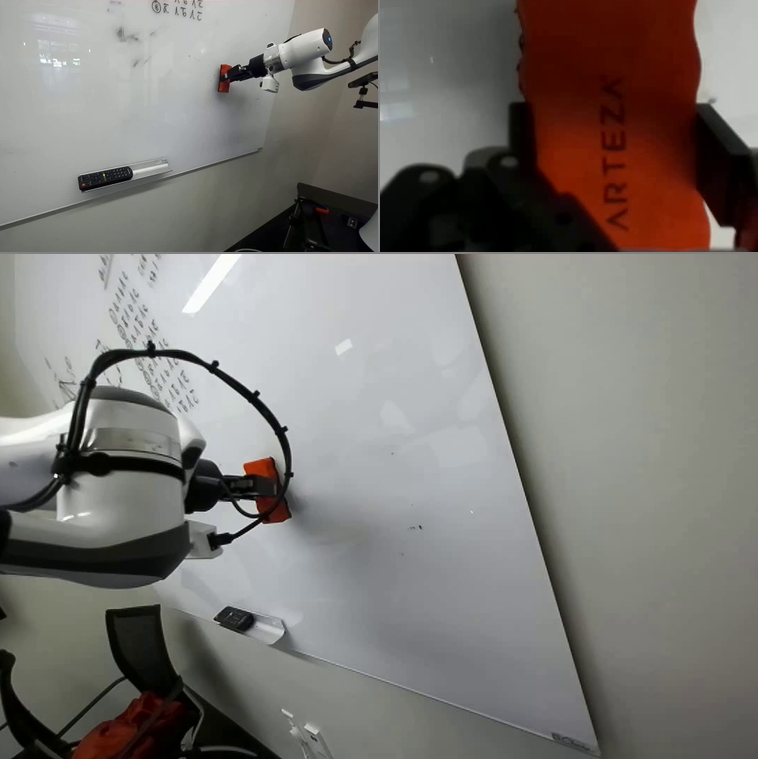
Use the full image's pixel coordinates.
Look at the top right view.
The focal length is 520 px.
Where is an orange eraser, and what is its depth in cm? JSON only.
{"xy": [612, 26], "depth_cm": 15.3}
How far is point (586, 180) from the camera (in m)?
0.150
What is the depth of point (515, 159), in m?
0.126
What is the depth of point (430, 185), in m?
0.113
